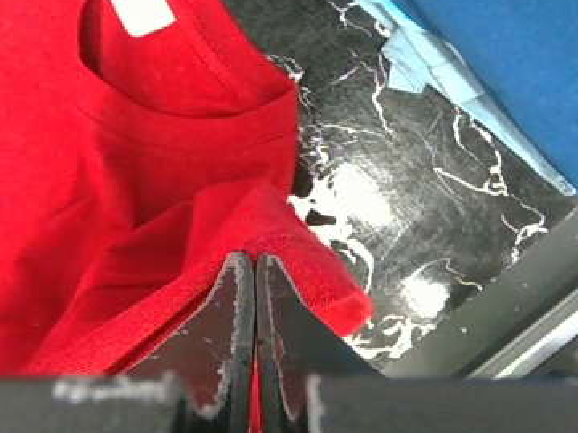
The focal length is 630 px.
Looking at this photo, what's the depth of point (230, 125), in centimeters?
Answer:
approximately 32.4 cm
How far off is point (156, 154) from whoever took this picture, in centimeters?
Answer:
approximately 32.6 cm
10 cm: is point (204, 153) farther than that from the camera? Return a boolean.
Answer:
true
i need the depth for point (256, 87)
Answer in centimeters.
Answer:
approximately 32.7 cm
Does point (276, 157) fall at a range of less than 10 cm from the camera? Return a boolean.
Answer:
false
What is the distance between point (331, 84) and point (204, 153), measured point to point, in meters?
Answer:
approximately 0.078 m
